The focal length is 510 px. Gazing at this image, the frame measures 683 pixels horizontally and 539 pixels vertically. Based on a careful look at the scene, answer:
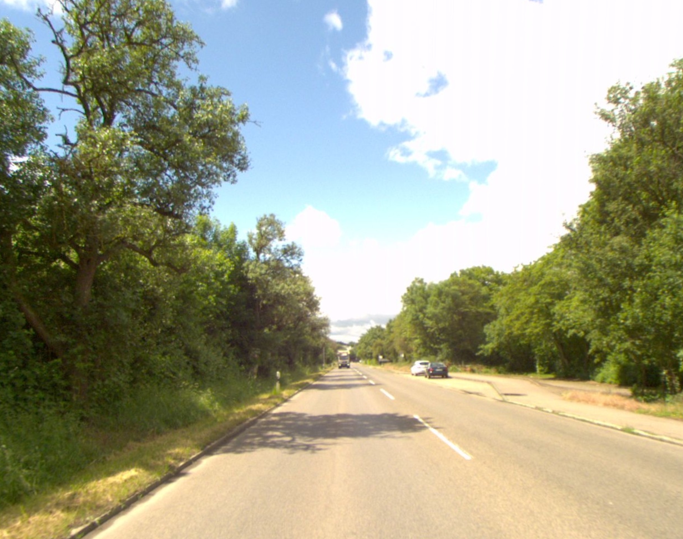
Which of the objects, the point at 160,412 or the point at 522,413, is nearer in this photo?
the point at 160,412

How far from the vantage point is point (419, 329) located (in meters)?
64.8

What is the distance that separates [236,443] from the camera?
10.0 meters

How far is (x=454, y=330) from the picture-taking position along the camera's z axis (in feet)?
198

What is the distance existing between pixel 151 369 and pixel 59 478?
23.8 ft

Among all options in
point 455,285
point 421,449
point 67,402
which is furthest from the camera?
point 455,285

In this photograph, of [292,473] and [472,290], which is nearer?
[292,473]

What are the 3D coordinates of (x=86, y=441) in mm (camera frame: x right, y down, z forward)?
(-5245, 3520, 9914)

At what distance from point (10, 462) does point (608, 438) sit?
10.8 m

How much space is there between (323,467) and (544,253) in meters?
37.8

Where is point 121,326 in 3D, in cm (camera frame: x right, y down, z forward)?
(-485, 129, 1113)

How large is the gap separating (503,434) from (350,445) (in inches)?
139

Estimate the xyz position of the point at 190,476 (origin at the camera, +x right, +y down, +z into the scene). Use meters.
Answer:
(-2.26, 3.09, 7.14)

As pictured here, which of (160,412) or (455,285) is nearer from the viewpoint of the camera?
(160,412)

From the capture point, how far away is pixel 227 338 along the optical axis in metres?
27.8

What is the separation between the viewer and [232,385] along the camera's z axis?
66.9 ft

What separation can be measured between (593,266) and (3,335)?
17.8 metres

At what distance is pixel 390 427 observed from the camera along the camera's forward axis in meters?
11.5

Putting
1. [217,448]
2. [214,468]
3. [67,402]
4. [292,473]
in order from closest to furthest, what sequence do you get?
[292,473] < [214,468] < [217,448] < [67,402]

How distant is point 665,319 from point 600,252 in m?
3.05

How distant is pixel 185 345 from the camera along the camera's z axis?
20.1 m

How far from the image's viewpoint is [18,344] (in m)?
9.52

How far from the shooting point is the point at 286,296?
2792 cm
